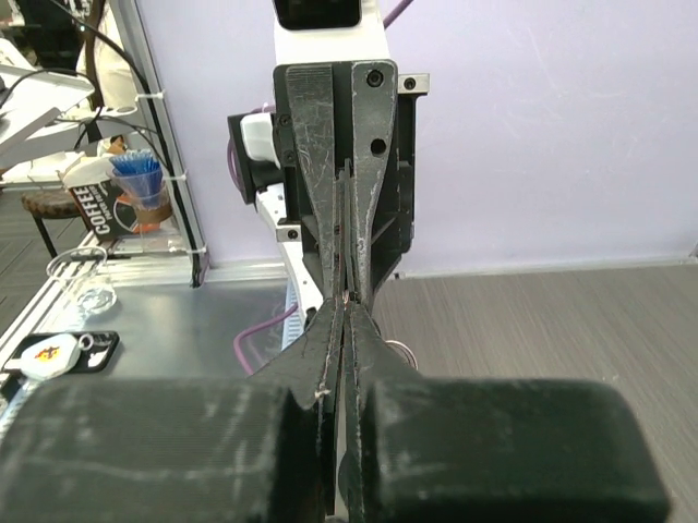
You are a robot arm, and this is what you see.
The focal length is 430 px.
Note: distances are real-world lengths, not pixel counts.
[INFO] point-to-point distance the point at (472,199)–the point at (467,316): 22 centimeters.
[INFO] point-to-point distance the point at (320,317)–the point at (151,105): 62 centimeters.
[INFO] point-to-point distance the point at (638,19)–the point at (550,292): 43 centimeters.
[INFO] distance from camera to the point at (189,83): 63 centimeters.
